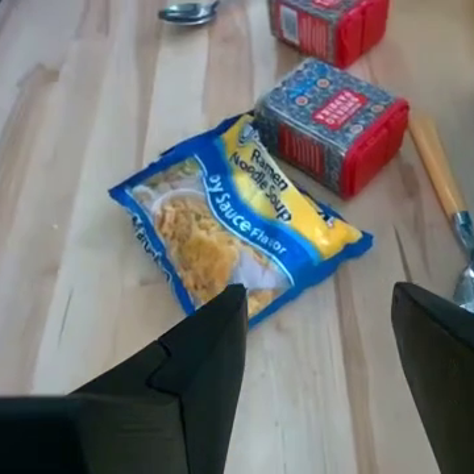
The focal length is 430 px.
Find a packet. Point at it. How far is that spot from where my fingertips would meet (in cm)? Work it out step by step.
Where the fingertips would meet: at (331, 308), depth ≈ 10.9 cm
Packet: at (231, 228), depth ≈ 24.7 cm
Forward = object depth - fingertip depth = 24.7 - 10.9 = 13.8 cm
Right of the fingertips ≈ -4.4 cm
Down from the fingertips ≈ -2.2 cm
Straight-line distance = sqrt(forward^2 + right^2 + down^2) = sqrt(13.8^2 + (-4.4)^2 + (-2.2)^2) = 14.7 cm
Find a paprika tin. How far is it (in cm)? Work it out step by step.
Pixel: (331, 120)
Edges: (274, 88), (390, 158)
Span in the image = sqrt((390 - 274)^2 + (158 - 88)^2) = 135 px
Actual span ≈ 9.0 cm
Distance from the camera = focal length * actual span / span in the image = 430 * 9.0 / 135 = 28.7 cm
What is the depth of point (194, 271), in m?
0.244
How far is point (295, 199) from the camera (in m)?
0.245
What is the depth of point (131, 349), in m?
0.249
